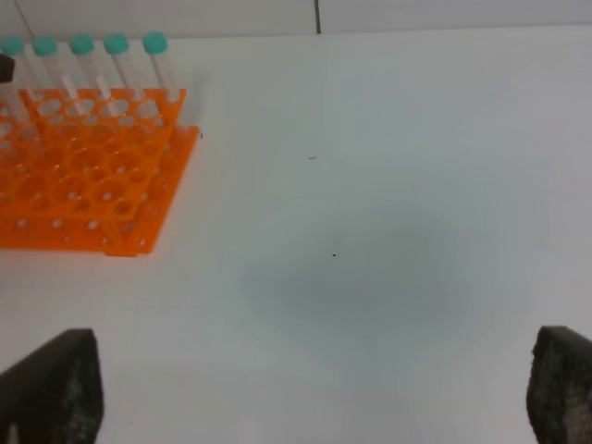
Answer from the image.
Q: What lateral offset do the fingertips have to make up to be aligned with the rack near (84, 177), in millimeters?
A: Maybe 189 mm left.
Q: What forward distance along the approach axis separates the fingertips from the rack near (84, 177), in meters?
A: 0.377 m or so.
